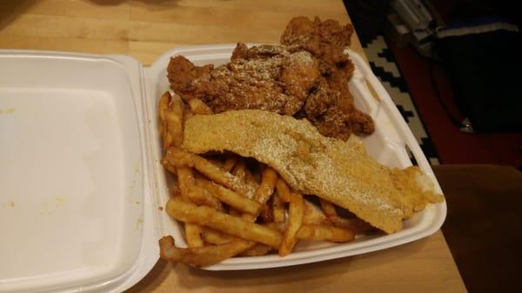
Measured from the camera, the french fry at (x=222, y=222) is 0.39m away.
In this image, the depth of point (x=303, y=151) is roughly 0.42m.
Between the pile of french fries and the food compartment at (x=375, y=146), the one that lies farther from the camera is the food compartment.
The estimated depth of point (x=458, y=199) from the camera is 0.57m.
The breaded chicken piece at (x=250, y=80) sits 0.46m from the camera.
